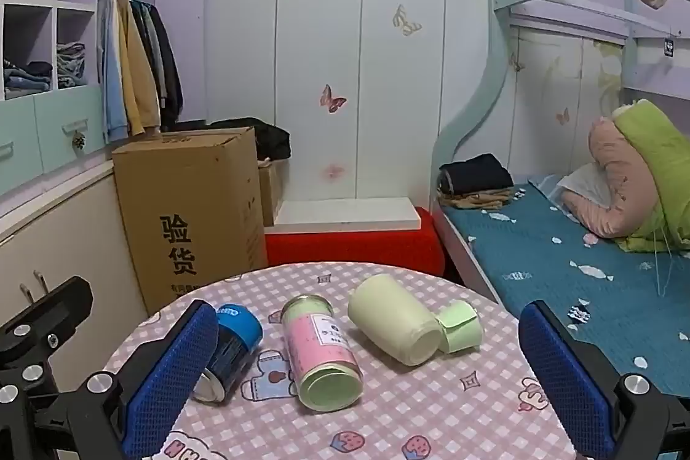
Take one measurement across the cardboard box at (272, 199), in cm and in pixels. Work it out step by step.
Physical span ≈ 27.5 cm
Edges: (272, 161), (272, 225)
Span in pixels = 225 - 161 = 64 px
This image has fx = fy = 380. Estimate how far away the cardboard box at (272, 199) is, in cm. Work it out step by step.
Distance from the camera = focal length · physical span / span in pixels = 380 · 27.5 / 64 = 163.3 cm
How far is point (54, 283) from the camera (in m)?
0.744
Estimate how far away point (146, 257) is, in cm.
117.0
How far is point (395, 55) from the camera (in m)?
1.707
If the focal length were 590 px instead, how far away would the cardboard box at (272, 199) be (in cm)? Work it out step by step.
Distance from the camera = focal length · physical span / span in pixels = 590 · 27.5 / 64 = 253.5 cm
